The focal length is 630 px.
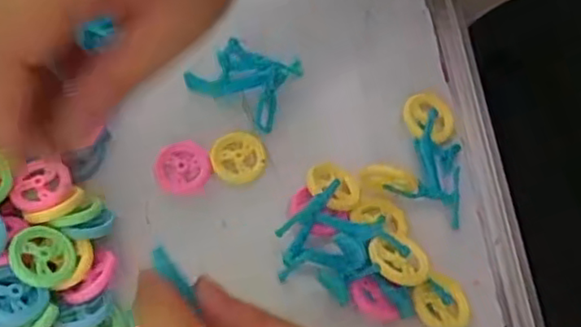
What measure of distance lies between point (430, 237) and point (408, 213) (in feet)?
0.05

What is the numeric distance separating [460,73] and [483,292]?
141mm

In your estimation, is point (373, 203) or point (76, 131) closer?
point (76, 131)

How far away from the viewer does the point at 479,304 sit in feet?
1.05

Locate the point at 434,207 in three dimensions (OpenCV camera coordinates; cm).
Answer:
(7.4, 2.3, 33.5)

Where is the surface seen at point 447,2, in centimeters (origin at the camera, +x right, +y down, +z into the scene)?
(9.6, -10.0, 39.6)

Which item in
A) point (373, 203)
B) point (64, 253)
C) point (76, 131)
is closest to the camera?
point (76, 131)

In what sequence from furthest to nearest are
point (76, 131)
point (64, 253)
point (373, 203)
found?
point (373, 203) → point (64, 253) → point (76, 131)

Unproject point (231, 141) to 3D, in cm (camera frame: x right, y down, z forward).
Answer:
(-3.3, -1.2, 33.9)

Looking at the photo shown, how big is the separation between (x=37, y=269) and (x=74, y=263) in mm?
17

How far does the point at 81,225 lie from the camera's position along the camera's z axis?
29.2 cm

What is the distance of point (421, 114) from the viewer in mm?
350

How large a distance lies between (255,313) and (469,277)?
14.1cm

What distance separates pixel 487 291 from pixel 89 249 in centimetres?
19.7

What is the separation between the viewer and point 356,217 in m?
0.32

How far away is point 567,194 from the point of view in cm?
51.7

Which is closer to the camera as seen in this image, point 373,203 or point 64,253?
point 64,253

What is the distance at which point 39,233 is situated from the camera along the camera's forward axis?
282mm

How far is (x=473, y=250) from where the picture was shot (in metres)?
0.33

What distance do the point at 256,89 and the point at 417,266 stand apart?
0.424 ft

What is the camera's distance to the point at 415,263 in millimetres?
303

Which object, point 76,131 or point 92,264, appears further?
point 92,264

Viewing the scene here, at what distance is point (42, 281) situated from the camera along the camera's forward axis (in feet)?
0.89
